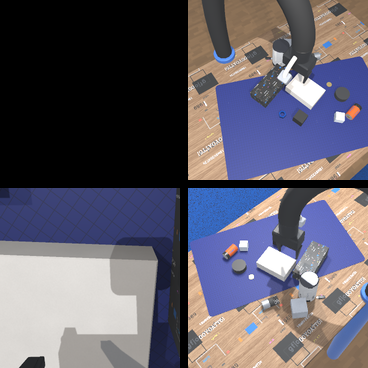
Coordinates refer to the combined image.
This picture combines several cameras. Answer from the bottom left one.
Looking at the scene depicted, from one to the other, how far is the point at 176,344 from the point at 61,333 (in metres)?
0.075

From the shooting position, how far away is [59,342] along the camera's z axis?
17.8 centimetres

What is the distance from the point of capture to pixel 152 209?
17.7cm

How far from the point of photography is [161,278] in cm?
19.3

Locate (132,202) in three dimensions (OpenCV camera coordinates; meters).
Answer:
(0.028, -0.050, 0.177)

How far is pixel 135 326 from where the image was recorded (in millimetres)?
168

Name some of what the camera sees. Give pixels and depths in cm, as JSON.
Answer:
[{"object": "box", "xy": [54, 304], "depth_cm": 16.9}]

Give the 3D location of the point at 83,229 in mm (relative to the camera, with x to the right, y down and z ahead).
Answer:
(-5, -34, 187)

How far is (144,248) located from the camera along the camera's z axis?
7.08 inches

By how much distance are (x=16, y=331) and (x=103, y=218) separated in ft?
0.308

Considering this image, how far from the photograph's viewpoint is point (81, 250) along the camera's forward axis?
6.78 inches

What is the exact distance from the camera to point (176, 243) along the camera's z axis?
0.171 metres

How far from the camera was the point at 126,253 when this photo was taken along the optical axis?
167mm

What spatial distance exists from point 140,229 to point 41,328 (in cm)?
9.3

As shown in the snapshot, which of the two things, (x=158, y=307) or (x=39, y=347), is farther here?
(x=158, y=307)

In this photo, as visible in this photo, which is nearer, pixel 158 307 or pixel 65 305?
pixel 65 305

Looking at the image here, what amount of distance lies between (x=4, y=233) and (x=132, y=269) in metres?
0.097
